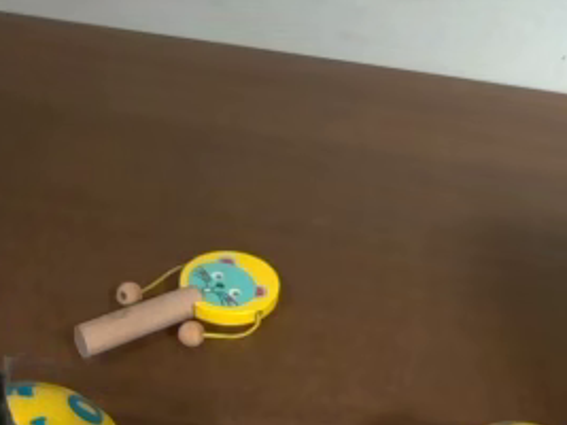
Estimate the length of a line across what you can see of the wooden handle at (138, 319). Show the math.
Physical span ≈ 5.8 cm
Endpoints: (78, 343), (201, 296)
Apparent span = √((201 − 78)² + (343 − 296)²) = 132 px
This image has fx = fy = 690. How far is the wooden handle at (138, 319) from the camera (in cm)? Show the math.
Distance = focal length × physical span ÷ apparent span = 690 × 5.8 ÷ 132 = 30.3 cm
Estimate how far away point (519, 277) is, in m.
0.394
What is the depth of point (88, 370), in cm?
30.0
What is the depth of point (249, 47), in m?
0.627
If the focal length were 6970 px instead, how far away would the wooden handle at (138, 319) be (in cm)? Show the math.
Distance = focal length × physical span ÷ apparent span = 6970 × 5.8 ÷ 132 = 306.3 cm
